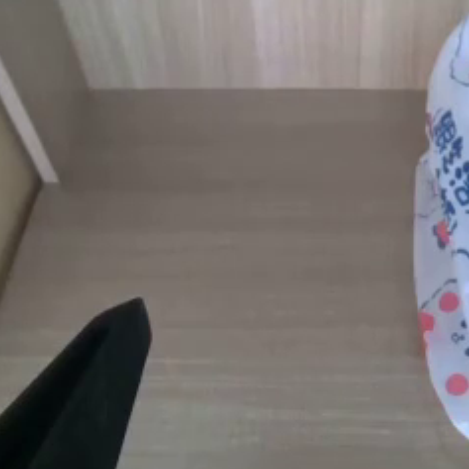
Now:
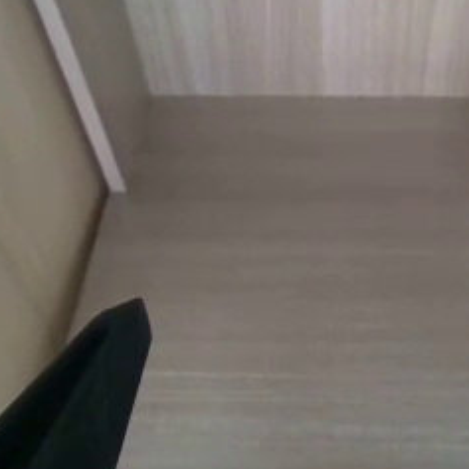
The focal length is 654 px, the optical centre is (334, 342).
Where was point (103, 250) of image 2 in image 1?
[33, 240]
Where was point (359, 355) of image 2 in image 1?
[277, 341]
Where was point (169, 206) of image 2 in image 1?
[100, 197]
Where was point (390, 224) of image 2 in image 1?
[319, 214]
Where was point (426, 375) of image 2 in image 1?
[343, 360]
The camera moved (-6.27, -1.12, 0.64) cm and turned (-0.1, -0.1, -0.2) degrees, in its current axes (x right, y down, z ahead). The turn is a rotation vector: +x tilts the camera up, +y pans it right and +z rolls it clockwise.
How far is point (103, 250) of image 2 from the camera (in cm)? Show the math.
Same point in image 1: (33, 240)
Lens distortion: small
Corrected for the turn = (33, 240) rotated by (0.1, 0.1, 0.2) degrees = (35, 238)
Shift in x = 35 − 103 = -68 px
Pixels from centre = 35 − 334 = -299 px
Depth = (focal length × move right − pixels from centre × move ahead) ÷ shift = (654 × (-6.27) − (-299) × 0.64) ÷ (-68) = (-4100.58 − (-191.36)) ÷ (-68) = -3909.22 ÷ (-68) = 57.5 cm
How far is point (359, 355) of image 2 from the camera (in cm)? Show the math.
Same point in image 1: (277, 341)
Lens distortion: small
Corrected for the turn = (277, 341) rotated by (0.1, 0.1, 0.2) degrees = (278, 340)
Shift in x = 278 − 359 = -81 px
Pixels from centre = 278 − 334 = -56 px
Depth = (focal length × move right − pixels from centre × move ahead) ÷ shift = (654 × (-6.27) − (-56) × 0.64) ÷ (-81) = (-4100.58 − (-35.84)) ÷ (-81) = -4064.74 ÷ (-81) = 50.2 cm
